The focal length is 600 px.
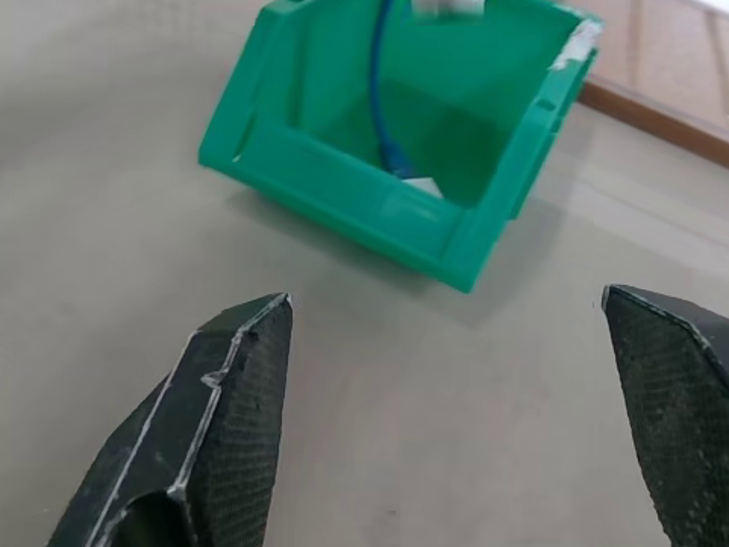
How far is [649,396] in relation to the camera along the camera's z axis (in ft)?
0.281

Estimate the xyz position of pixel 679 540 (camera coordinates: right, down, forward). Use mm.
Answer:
(41, 34, 76)

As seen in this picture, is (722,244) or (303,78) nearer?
(303,78)

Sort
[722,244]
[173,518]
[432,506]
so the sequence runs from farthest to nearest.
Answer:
1. [722,244]
2. [432,506]
3. [173,518]

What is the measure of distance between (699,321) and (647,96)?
0.394 meters

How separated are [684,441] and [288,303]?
0.205 ft

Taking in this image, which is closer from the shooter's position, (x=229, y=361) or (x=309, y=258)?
(x=229, y=361)

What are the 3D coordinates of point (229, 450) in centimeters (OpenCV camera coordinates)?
(-1.6, 2.0, 7.1)

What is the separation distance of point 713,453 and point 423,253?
162mm

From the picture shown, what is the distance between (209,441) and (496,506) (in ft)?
0.466

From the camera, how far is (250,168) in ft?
0.756

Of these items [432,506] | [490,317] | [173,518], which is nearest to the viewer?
[173,518]

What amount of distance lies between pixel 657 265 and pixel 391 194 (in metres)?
0.157

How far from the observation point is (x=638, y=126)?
0.404 meters

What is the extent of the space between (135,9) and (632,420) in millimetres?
394

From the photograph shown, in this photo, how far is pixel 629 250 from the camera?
0.300 meters

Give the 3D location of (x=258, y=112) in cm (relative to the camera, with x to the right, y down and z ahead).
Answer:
(-4.0, -6.2, 22.7)

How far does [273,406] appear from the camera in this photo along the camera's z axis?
0.298 ft

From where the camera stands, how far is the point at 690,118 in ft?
1.305

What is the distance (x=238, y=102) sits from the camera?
223mm

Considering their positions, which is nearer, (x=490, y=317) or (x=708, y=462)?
(x=708, y=462)

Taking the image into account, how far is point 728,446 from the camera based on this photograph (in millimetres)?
65

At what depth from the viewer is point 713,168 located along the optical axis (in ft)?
1.270
